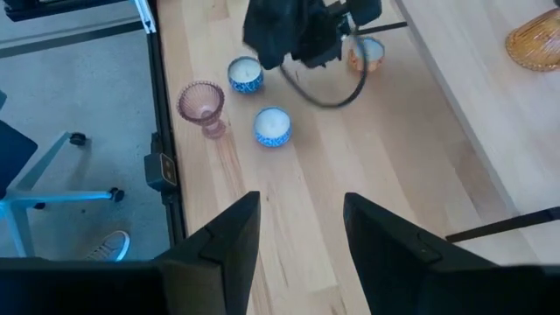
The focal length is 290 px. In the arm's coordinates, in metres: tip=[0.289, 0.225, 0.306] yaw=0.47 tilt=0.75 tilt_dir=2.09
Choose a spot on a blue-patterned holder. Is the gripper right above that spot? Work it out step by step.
Blue-patterned holder: at (246, 87)
Where the gripper would land: (297, 254)
Gap right in the picture ≈ -0.081 m
Gap up in the picture ≈ 0.269 m
Picture right, in the arm's axes = (cos(yaw), sin(yaw)) = (cos(0.47), sin(0.47)) = (0.892, 0.453)
Picture up, in the arm's axes = (-sin(yaw), cos(yaw)) = (-0.453, 0.892)
Move = gap right · picture right + gap up · picture up = -0.081 · (0.892, 0.453) + 0.269 · (-0.453, 0.892) = (-0.194, 0.203) m
New position = tip + move = (0.289, 0.225) + (-0.194, 0.203) = (0.095, 0.428) m
Distance to move = √((-0.194)² + 0.203²) = 0.281 m
Lined up (within 0.02 m)? 0.281 ≥ 0.02, so no
